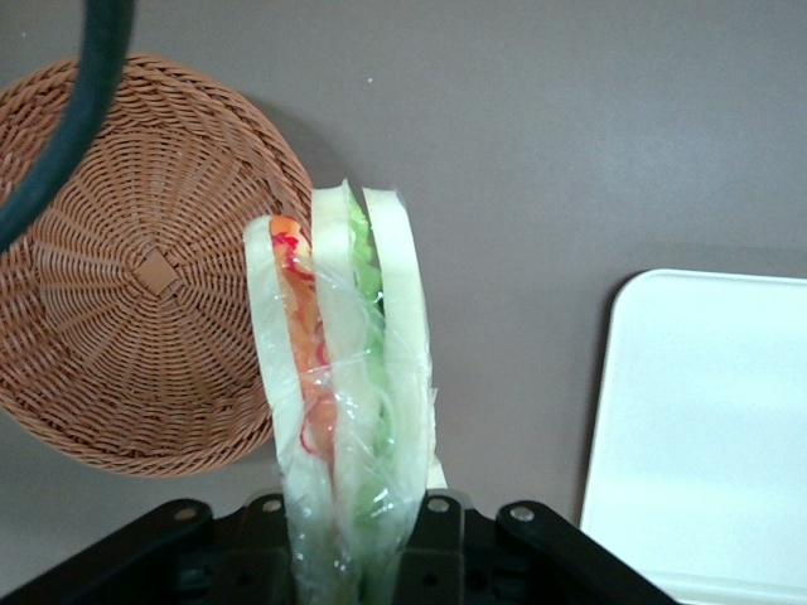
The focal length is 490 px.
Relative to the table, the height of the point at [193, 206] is 16 millimetres.
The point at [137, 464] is 58 millimetres above the table.
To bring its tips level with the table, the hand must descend 220 millimetres.
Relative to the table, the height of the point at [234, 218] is 16 millimetres.
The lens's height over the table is 370 millimetres.
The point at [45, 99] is 48 millimetres above the table.
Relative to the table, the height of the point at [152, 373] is 15 millimetres.
